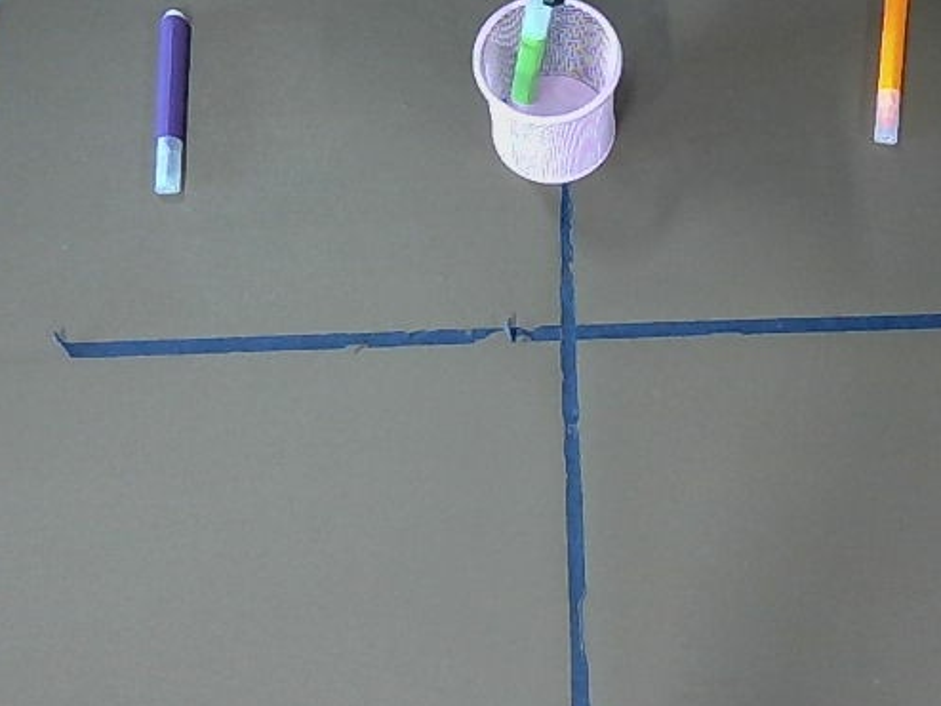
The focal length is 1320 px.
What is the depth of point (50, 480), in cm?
78.2
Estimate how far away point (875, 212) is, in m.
0.881
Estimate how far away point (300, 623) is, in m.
0.757
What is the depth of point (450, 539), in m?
0.778
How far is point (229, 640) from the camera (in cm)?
75.0
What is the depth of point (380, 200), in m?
0.868
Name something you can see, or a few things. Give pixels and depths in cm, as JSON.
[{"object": "purple highlighter pen", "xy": [174, 27], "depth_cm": 90.1}]
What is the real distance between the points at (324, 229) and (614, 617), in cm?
30.6
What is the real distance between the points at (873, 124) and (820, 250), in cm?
10.5
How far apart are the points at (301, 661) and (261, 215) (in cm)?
27.7
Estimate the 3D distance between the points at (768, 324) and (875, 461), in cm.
10.8
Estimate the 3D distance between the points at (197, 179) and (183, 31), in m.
0.109
